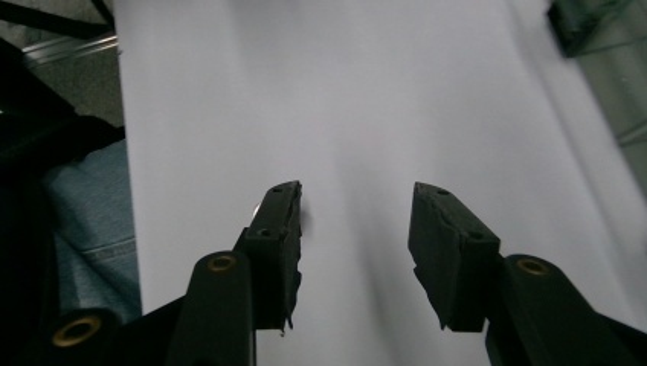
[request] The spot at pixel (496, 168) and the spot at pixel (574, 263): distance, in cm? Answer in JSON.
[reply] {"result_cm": 5.1}
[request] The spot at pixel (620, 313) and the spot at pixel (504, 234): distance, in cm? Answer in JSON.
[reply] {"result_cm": 5.1}
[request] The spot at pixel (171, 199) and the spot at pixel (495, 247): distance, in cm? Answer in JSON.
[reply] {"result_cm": 16.1}
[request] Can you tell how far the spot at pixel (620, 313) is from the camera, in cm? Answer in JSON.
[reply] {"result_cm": 13.4}
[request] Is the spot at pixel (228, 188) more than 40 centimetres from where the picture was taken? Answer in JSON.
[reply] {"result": false}
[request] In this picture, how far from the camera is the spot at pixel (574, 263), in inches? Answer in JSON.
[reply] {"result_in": 5.6}
